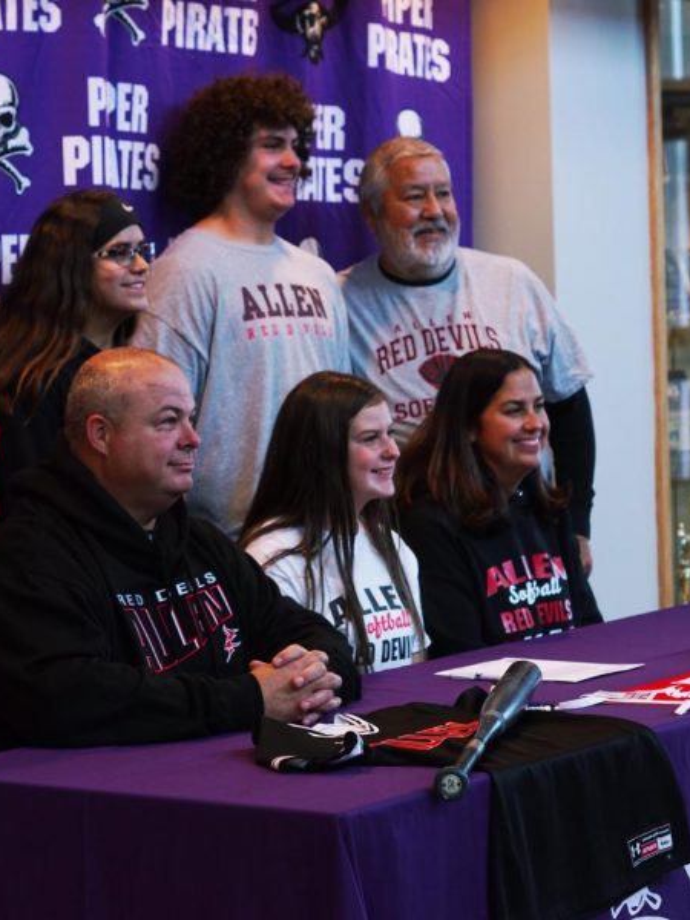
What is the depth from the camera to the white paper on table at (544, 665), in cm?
331.1
